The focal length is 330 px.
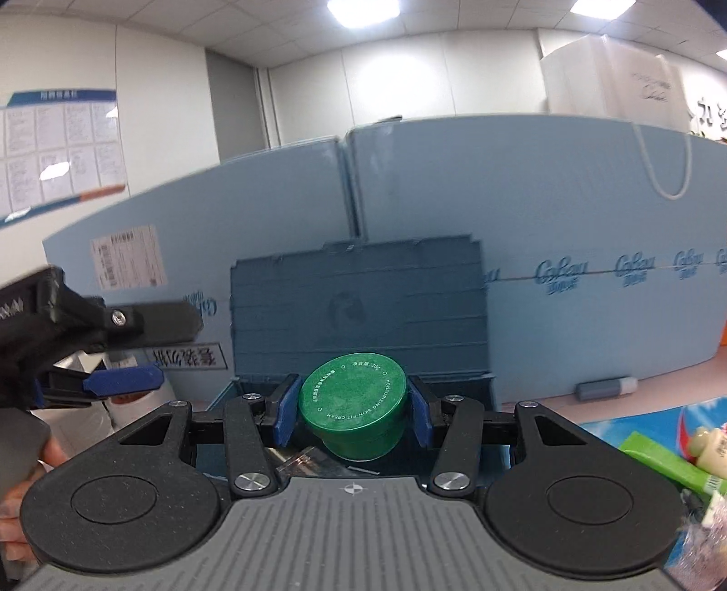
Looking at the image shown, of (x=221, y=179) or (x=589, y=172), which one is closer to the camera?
(x=589, y=172)

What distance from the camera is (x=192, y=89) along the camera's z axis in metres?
2.404

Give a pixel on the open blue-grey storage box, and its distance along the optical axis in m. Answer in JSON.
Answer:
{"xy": [358, 296], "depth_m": 0.249}

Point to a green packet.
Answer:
(668, 463)

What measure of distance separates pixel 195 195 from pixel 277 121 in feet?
13.526

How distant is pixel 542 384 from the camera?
0.976 feet

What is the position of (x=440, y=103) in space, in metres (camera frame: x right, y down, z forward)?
(0.993, -2.184, 3.193)

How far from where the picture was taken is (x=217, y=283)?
340 mm

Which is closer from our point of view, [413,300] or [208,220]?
[413,300]

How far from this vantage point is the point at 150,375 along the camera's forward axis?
20.2 cm

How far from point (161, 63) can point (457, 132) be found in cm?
302.0

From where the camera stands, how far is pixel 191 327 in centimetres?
13.3

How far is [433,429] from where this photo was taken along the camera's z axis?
3.56 inches

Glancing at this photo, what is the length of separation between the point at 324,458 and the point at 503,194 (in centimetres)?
25.1

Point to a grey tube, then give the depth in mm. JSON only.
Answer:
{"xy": [607, 388], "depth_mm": 271}

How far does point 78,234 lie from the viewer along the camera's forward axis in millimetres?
339

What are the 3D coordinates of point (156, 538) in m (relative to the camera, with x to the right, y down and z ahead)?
(-0.030, 0.037, 0.037)

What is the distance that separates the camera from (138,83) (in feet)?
5.911

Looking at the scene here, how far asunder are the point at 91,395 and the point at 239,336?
0.134 metres

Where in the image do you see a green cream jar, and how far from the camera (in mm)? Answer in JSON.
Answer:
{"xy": [353, 404], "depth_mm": 121}

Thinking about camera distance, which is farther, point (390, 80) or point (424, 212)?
point (390, 80)
